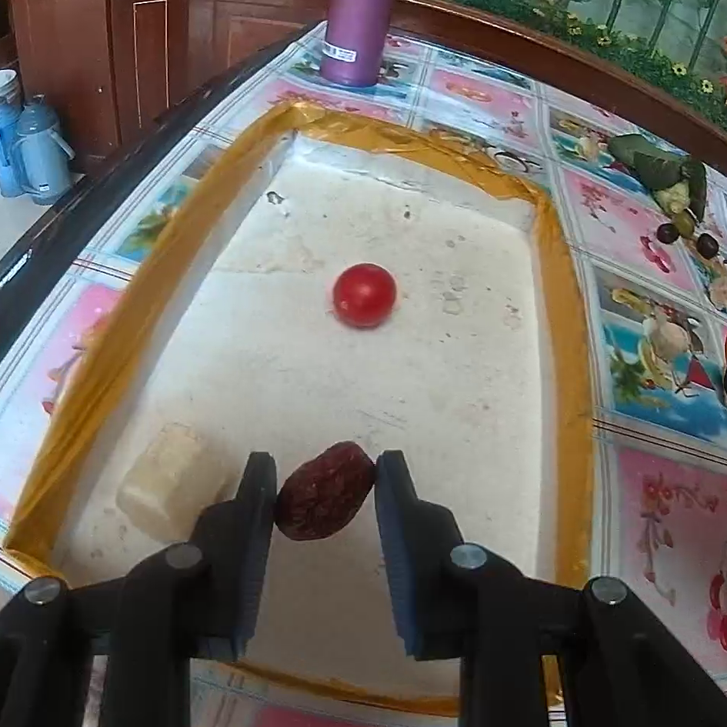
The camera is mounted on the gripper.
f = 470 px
> Which sits closer to the camera, the tomato or the dark red date, in this frame?
The dark red date is nearer.
> Which one is less deep in the scene, the pale block or the table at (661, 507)?
The pale block, it seems.
> Give me the range from the camera to the tray. I need it in centimetres. Roughly is fine.
It's roughly 20 centimetres from the lens.
